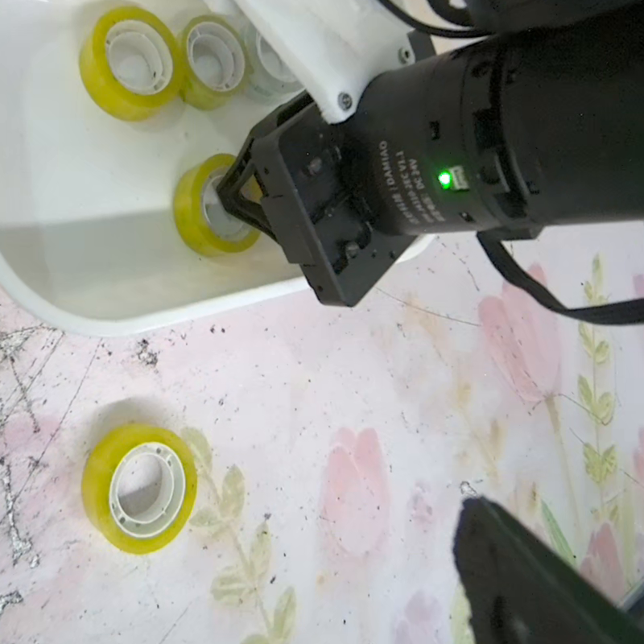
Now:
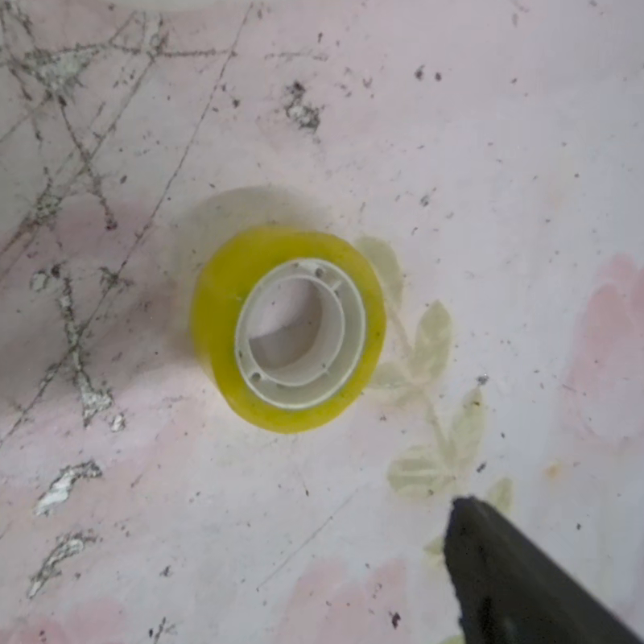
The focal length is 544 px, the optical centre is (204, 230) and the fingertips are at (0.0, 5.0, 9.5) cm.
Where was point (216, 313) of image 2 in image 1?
[97, 480]
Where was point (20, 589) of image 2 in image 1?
out of view
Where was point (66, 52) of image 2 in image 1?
[16, 332]
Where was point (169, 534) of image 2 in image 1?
out of view
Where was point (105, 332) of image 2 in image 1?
[30, 499]
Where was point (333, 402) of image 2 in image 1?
[169, 531]
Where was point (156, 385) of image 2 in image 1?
[60, 533]
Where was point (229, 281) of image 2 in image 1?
[105, 459]
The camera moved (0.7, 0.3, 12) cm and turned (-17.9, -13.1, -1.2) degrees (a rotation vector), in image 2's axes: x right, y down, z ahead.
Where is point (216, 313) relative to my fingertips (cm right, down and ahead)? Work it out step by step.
In image 1: (97, 480)
Lens distortion: small, but non-square pixels can throw off triangulation
Estimated depth ~ 13.1 cm
Right of the camera = (x - centre x) * depth / focal length = (216 - 204) * 13.1 / 544 = 0.3 cm
Down from the camera = (y - centre y) * depth / focal length = (313 - 230) * 13.1 / 544 = 2.0 cm
Offset = (right, down, depth) - fingertips = (0.3, 2.0, 13.1) - (0.0, 5.0, 9.5) = (0.3, -3.0, 3.6) cm
Is that point where the fingertips would close? no
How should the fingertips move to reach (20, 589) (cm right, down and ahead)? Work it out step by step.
In image 1: out of view, so can't triangulate
Estimated depth ~ 13.9 cm
Right of the camera ~ -4.7 cm
Down from the camera ~ 8.6 cm
Offset = (right, down, depth) - fingertips = (-4.7, 8.6, 13.9) - (0.0, 5.0, 9.5) = (-4.7, 3.6, 4.4) cm
Is that point where the fingertips would close? no
